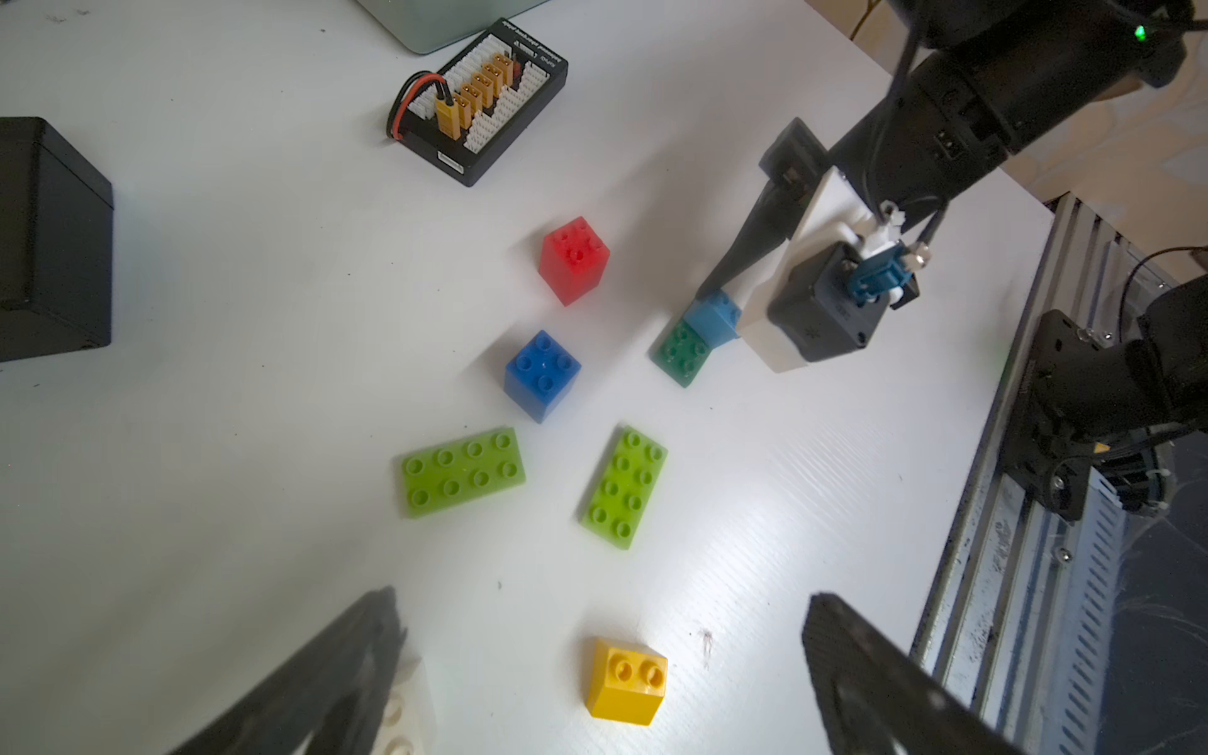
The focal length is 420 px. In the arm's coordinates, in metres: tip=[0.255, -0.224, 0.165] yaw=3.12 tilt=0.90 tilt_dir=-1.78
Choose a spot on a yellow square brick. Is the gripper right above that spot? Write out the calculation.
Yellow square brick: pixel (626, 693)
Spot straight below the gripper: (539, 587)
Error right in the picture ≈ 0.042 m
Error up in the picture ≈ -0.043 m
Picture right, in the arm's axes = (cos(yaw), sin(yaw)) = (cos(3.12), sin(3.12)) = (-1.000, 0.022)
Picture up, in the arm's axes = (-sin(yaw), cos(yaw)) = (-0.022, -1.000)
Move = error right × picture right + error up × picture up = 0.042 × (-1.000, 0.022) + (-0.043) × (-0.022, -1.000) = (-0.041, 0.044) m
Goal = tip + move = (0.255, -0.224) + (-0.041, 0.044) = (0.214, -0.180) m
Length of the move = √((-0.041)² + 0.044²) = 0.060 m
Lined up (within 0.02 m)? 0.060 ≥ 0.02, so no
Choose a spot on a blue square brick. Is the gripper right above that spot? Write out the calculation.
Blue square brick: pixel (543, 370)
Spot straight below the gripper: (539, 587)
Error right in the picture ≈ -0.007 m
Error up in the picture ≈ 0.105 m
Picture right, in the arm's axes = (cos(yaw), sin(yaw)) = (cos(3.12), sin(3.12)) = (-1.000, 0.022)
Picture up, in the arm's axes = (-sin(yaw), cos(yaw)) = (-0.022, -1.000)
Move = error right × picture right + error up × picture up = -0.007 × (-1.000, 0.022) + 0.105 × (-0.022, -1.000) = (0.005, -0.105) m
Goal = tip + move = (0.255, -0.224) + (0.005, -0.105) = (0.260, -0.329) m
Length of the move = √(0.005² + (-0.105)²) = 0.105 m
Lined up (within 0.02 m)? 0.105 ≥ 0.02, so no
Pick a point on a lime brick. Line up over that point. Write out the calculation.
Lime brick: pixel (463, 470)
Spot straight below the gripper: (539, 587)
Error right in the picture ≈ -0.046 m
Error up in the picture ≈ 0.056 m
Picture right, in the arm's axes = (cos(yaw), sin(yaw)) = (cos(3.12), sin(3.12)) = (-1.000, 0.022)
Picture up, in the arm's axes = (-sin(yaw), cos(yaw)) = (-0.022, -1.000)
Move = error right × picture right + error up × picture up = -0.046 × (-1.000, 0.022) + 0.056 × (-0.022, -1.000) = (0.045, -0.057) m
Goal = tip + move = (0.255, -0.224) + (0.045, -0.057) = (0.300, -0.281) m
Length of the move = √(0.045² + (-0.057)²) = 0.073 m
Lined up to begin with (within 0.02 m)? 0.073 ≥ 0.02, so no
